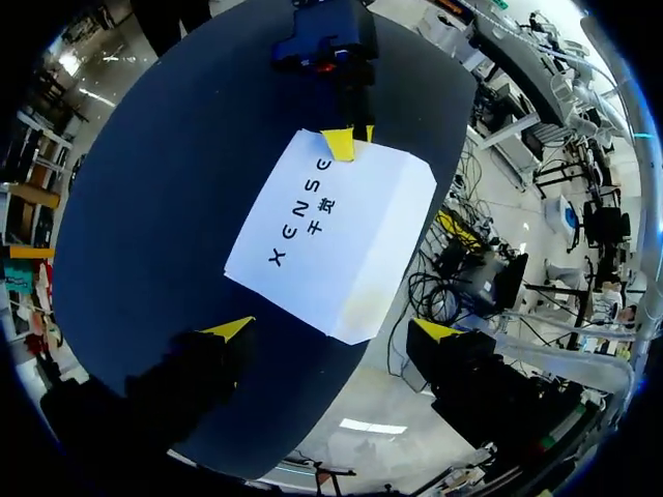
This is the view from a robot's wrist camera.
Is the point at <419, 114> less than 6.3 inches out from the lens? No
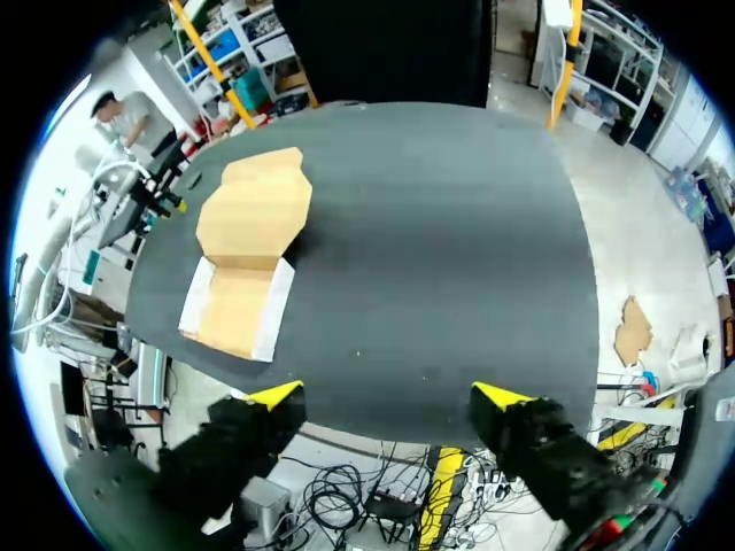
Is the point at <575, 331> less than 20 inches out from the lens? Yes
